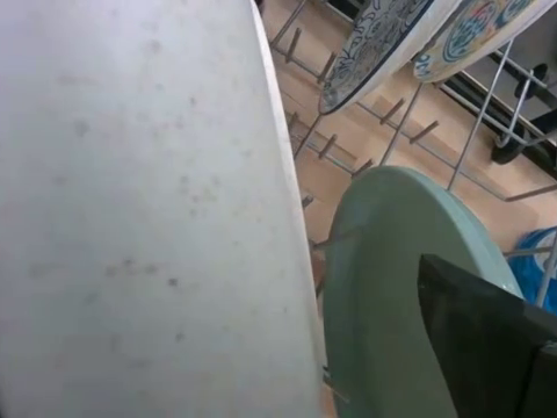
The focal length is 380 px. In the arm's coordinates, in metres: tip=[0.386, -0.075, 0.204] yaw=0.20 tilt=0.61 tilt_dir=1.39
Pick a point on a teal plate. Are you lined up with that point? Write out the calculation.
Teal plate: pixel (402, 220)
Where the gripper would land if lowered vertically: (267, 279)
Error right in the image ≈ 0.042 m
Error up in the image ≈ 0.025 m
Image right, in the arm's axes = (cos(yaw), sin(yaw)) = (cos(0.20), sin(0.20)) = (0.980, 0.199)
Image up, in the arm's axes = (-sin(yaw), cos(yaw)) = (-0.199, 0.980)
Move = error right · image right + error up · image up = 0.042 · (0.980, 0.199) + 0.025 · (-0.199, 0.980) = (0.036, 0.033) m
New position = tip + move = (0.386, -0.075) + (0.036, 0.033) = (0.422, -0.042) m
Distance to move = √(0.036² + 0.033²) = 0.049 m
Lined up (within 0.02 m)? 0.049 ≥ 0.02, so no
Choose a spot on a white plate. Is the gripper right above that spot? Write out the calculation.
White plate: pixel (490, 21)
Where the gripper would land if lowered vertically: (267, 279)
Error right in the image ≈ 0.120 m
Error up in the image ≈ 0.162 m
Image right, in the arm's axes = (cos(yaw), sin(yaw)) = (cos(0.20), sin(0.20)) = (0.980, 0.199)
Image up, in the arm's axes = (-sin(yaw), cos(yaw)) = (-0.199, 0.980)
Move = error right · image right + error up · image up = 0.120 · (0.980, 0.199) + 0.162 · (-0.199, 0.980) = (0.085, 0.183) m
New position = tip + move = (0.386, -0.075) + (0.085, 0.183) = (0.471, 0.108) m
Distance to move = √(0.085² + 0.183²) = 0.202 m
Lined up (within 0.02 m)? 0.202 ≥ 0.02, so no
